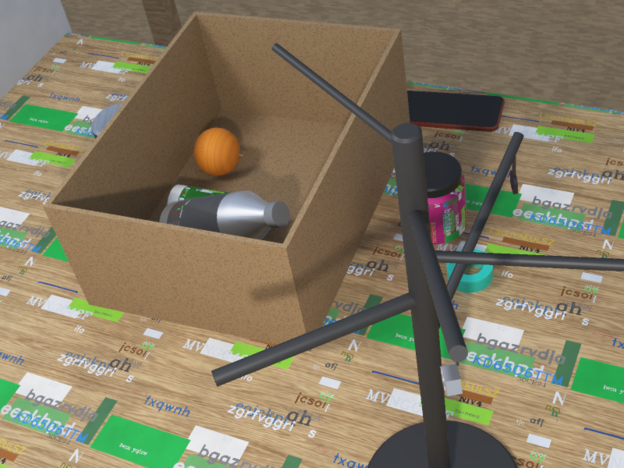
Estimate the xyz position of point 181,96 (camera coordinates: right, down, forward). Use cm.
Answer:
(-18.0, -19.0, 133.8)

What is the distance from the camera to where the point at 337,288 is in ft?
3.826

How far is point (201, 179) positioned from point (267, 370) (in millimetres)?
357

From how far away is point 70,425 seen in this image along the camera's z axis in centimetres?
108.7

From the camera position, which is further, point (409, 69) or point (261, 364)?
point (409, 69)

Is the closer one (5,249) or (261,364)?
(261,364)

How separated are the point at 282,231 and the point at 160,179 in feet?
0.637

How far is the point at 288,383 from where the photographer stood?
3.556 ft

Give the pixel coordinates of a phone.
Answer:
[455,111]

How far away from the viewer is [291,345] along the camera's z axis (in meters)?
0.728

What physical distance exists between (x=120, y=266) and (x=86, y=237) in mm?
51

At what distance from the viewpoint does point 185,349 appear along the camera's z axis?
1.140 metres

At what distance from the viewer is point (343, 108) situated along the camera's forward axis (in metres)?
1.368

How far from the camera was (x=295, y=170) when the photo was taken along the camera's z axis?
1335 mm

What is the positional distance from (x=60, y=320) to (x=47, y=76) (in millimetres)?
554

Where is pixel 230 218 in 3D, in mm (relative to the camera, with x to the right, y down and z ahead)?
(-94, -18, 1120)

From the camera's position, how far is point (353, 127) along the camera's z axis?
3.708 ft

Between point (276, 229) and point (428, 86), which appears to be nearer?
point (276, 229)
